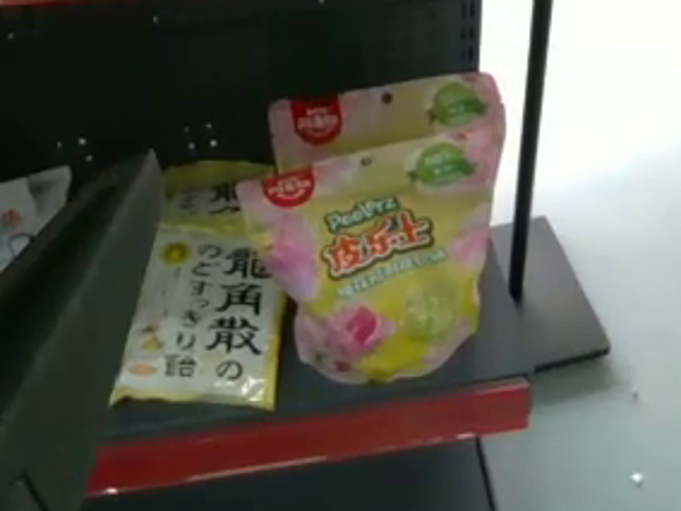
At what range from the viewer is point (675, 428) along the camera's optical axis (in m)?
1.109

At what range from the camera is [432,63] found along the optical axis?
0.743m

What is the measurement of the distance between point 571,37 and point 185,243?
128.6 cm

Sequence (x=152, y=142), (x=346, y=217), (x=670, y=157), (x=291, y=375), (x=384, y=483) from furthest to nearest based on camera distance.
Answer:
1. (x=670, y=157)
2. (x=384, y=483)
3. (x=152, y=142)
4. (x=291, y=375)
5. (x=346, y=217)

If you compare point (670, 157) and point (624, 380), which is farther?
point (670, 157)

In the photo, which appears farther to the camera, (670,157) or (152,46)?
(670,157)

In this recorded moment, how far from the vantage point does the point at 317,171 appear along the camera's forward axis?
0.510 m

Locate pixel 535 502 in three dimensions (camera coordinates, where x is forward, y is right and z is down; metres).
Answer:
(1.051, 0.263, 0.328)

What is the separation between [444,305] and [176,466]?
0.245 m

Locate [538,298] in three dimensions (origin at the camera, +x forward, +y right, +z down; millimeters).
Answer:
(1222, 313, 68)

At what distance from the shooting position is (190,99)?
2.455 feet

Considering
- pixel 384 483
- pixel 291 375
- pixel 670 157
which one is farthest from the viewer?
pixel 670 157

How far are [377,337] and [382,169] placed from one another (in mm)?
142

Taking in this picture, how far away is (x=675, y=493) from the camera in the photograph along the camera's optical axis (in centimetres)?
105.4

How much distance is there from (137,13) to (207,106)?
113mm

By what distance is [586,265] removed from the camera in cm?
127.2

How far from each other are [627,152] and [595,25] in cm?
41.0

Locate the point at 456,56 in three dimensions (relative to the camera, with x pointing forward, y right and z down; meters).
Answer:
(0.737, 0.113, -0.190)

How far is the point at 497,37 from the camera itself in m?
1.691

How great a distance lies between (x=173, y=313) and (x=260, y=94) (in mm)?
227

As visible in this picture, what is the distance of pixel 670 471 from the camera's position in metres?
1.073

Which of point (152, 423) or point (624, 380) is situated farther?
point (624, 380)

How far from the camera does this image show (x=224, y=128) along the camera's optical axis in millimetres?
777
